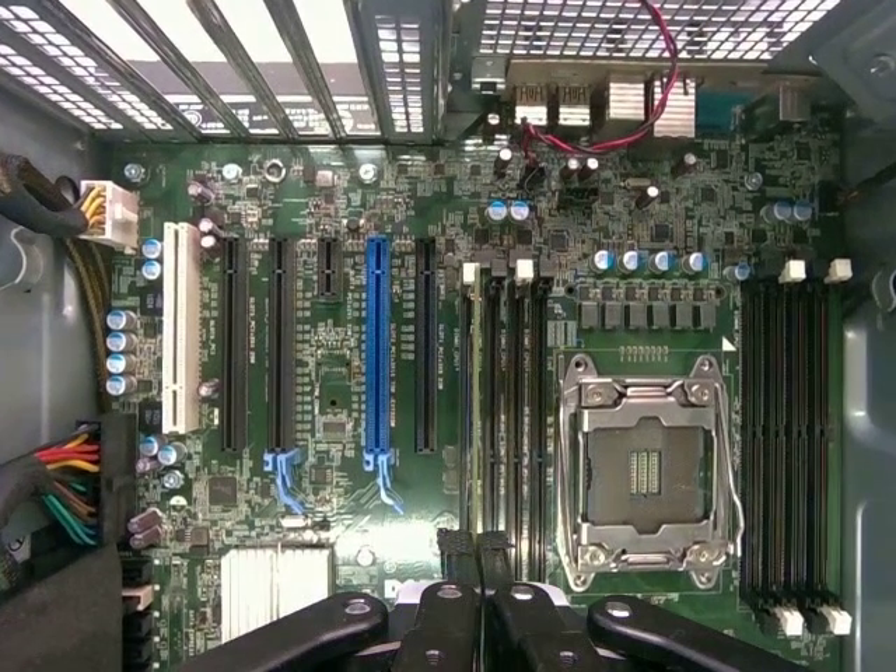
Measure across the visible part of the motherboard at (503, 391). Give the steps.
Physical size ≈ 31.7 cm
Edge pixels: (109, 390), (839, 392)
Size in pixels = sqrt((839 - 109)^2 + (392 - 390)^2) = 730 px
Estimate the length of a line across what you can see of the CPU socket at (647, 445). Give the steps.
Physical size ≈ 8.4 cm
Edge pixels: (645, 378), (651, 569)
Size in pixels = sqrt((651 - 645)^2 + (569 - 378)^2) = 191 px
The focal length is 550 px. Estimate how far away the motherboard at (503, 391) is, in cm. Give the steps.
Distance = focal length * physical size / size in pixels = 550 * 31.7 / 730 = 23.9 cm
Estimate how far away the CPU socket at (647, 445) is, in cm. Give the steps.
Distance = focal length * physical size / size in pixels = 550 * 8.4 / 191 = 24.2 cm
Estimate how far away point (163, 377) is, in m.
0.237
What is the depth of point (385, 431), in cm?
23.3
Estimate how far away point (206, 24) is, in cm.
15.3
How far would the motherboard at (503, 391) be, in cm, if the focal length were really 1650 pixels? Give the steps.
Distance = focal length * physical size / size in pixels = 1650 * 31.7 / 730 = 71.7 cm
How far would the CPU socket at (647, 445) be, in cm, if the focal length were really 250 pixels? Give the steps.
Distance = focal length * physical size / size in pixels = 250 * 8.4 / 191 = 11.0 cm
